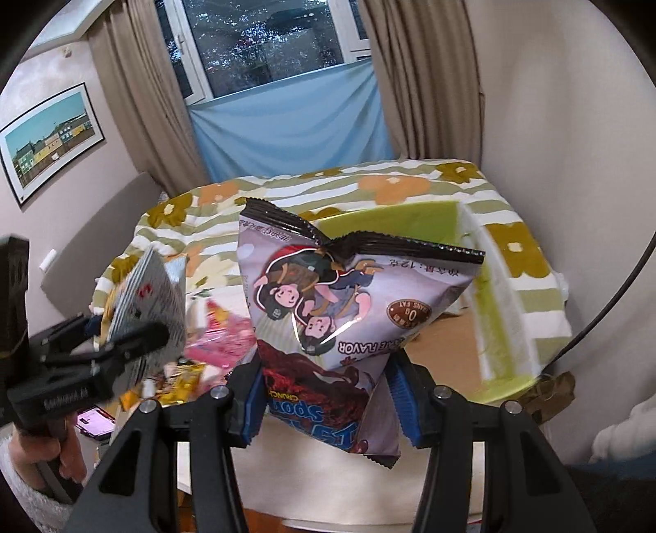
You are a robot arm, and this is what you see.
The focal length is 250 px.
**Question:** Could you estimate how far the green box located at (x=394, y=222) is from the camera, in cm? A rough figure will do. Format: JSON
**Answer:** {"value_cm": 40}

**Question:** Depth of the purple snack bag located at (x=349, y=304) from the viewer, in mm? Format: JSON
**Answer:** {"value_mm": 87}

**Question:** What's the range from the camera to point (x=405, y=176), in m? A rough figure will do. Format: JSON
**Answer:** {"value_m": 1.02}

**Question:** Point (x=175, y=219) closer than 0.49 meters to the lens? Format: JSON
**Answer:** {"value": false}

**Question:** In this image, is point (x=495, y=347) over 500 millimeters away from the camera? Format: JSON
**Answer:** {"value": false}

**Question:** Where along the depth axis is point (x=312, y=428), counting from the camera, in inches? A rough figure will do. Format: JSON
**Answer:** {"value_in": 4}

